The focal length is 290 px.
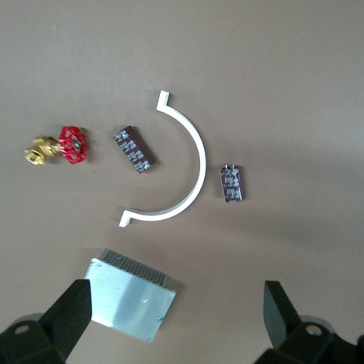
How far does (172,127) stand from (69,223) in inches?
8.50

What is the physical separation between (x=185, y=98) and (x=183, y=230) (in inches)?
7.47

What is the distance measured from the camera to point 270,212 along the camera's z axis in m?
0.425

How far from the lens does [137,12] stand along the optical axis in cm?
38.2

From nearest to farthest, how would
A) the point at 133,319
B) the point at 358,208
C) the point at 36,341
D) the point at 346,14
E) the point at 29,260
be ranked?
the point at 36,341
the point at 346,14
the point at 358,208
the point at 133,319
the point at 29,260

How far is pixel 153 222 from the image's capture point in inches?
17.47

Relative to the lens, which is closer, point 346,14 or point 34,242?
point 346,14

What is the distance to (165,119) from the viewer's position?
0.410 metres

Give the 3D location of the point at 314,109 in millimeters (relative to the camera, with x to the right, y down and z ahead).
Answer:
(179, -98, 389)

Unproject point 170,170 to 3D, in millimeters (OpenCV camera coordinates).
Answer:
(-16, -17, 424)

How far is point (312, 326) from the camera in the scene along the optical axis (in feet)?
0.333

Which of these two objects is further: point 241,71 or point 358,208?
point 358,208

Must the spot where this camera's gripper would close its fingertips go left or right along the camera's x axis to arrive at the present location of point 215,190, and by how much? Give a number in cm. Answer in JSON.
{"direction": "right", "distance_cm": 5.2}

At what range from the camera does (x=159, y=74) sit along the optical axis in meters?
0.396

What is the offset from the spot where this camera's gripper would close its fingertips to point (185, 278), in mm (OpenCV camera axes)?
(8, 88, 296)

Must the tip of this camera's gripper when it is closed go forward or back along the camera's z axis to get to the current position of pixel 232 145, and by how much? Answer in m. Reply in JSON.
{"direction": "forward", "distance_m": 0.245}

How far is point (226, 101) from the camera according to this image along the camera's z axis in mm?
397

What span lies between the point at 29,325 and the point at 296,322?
4.00 inches

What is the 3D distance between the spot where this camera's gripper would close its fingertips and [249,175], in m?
0.281

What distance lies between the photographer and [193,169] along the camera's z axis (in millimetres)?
422

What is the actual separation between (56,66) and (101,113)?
8.5 cm

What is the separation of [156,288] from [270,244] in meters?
0.182

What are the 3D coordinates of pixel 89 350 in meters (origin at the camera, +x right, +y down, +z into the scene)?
(-0.159, 0.289, 0.504)

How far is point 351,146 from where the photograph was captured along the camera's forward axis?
0.395m

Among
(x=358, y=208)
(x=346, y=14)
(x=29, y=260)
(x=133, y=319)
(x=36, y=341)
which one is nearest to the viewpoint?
(x=36, y=341)

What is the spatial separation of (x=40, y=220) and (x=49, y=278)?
98 mm

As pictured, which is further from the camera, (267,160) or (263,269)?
(263,269)
